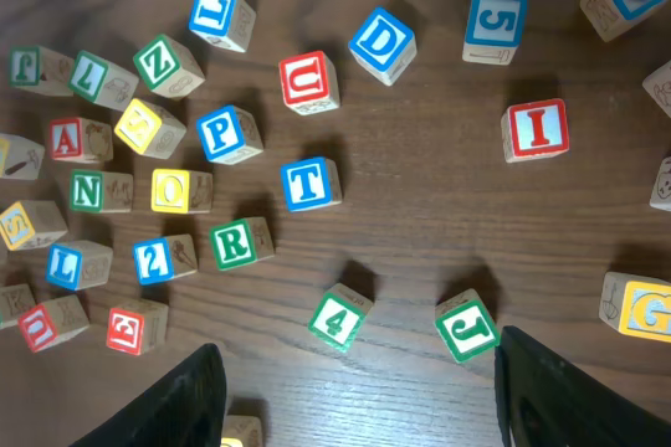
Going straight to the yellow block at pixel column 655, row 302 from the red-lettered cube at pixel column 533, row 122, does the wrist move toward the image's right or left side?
right

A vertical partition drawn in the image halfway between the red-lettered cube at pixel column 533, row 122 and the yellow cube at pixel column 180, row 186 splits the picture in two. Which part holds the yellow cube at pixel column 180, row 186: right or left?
left

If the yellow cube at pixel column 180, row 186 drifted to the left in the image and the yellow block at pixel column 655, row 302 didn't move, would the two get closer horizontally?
no

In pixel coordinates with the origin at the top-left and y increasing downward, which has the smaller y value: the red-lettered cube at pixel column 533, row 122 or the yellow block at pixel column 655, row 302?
the red-lettered cube

